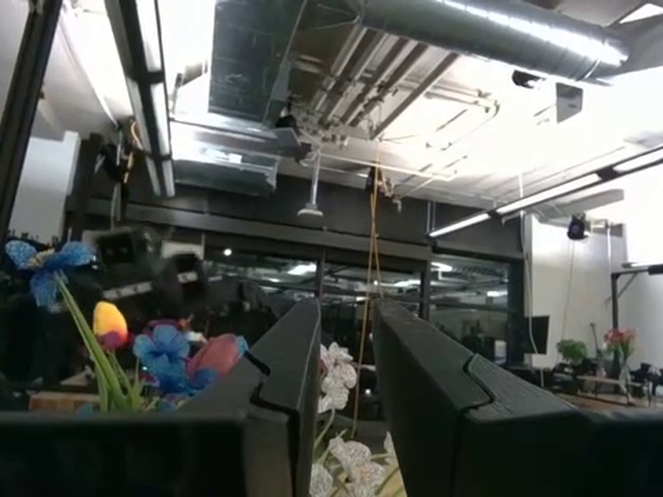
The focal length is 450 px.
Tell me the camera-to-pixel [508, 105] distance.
~345 cm.
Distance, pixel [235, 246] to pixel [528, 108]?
~309 cm.
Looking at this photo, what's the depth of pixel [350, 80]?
~326 cm.
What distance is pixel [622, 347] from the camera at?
~336 cm.
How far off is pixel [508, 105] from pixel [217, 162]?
~258 cm.
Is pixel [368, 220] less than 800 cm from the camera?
Yes.
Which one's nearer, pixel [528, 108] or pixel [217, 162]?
Pixel [528, 108].
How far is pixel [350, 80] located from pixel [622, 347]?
~278 cm.
